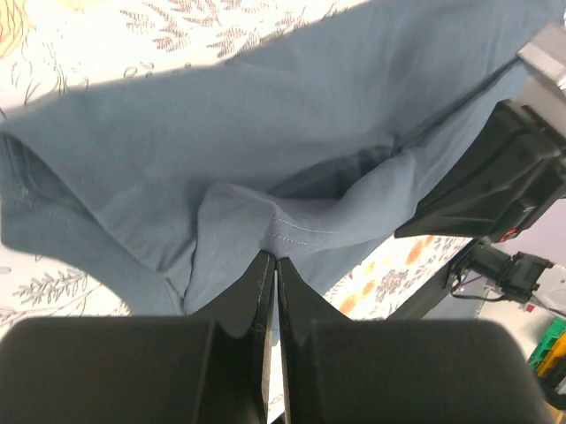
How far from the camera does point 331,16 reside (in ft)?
0.713

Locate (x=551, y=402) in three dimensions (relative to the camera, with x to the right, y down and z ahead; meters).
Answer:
(1.941, 1.319, 2.423)

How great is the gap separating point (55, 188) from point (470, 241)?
72.5 cm

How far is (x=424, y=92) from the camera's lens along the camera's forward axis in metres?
0.327

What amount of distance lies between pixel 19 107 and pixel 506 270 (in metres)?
0.750

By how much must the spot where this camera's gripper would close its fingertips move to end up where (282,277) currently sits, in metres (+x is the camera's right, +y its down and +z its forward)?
(0.003, 0.001, -0.041)

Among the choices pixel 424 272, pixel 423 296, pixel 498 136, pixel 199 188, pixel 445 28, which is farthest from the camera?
pixel 423 296

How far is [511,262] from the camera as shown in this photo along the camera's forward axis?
644mm

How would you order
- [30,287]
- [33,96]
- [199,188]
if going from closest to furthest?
[33,96] < [30,287] < [199,188]

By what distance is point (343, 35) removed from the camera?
23.0 cm

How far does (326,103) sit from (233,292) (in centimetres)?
19.0

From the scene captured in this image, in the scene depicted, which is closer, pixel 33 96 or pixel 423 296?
pixel 33 96

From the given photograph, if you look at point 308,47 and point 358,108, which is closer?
point 308,47

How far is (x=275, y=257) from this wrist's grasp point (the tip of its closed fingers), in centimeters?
1.7

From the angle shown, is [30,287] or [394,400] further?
[30,287]

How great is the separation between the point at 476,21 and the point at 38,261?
1.345 ft

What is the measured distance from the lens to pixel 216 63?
0.597 feet

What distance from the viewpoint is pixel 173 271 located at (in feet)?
0.694

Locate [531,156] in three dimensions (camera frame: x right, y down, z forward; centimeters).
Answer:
(17.3, -4.0, 23.2)

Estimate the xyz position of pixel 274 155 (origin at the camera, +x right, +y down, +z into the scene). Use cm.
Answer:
(-0.1, -4.1, 23.7)

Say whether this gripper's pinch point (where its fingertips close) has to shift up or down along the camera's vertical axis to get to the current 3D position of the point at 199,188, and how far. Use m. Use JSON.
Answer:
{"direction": "up", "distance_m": 0.034}

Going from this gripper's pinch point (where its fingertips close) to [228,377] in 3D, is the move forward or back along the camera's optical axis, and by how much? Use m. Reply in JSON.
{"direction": "back", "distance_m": 0.104}

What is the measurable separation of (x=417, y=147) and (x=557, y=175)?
123 mm

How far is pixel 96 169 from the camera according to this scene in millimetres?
163

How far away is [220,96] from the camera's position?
0.629 feet

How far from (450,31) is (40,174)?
34.2cm

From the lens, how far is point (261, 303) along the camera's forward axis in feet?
0.289
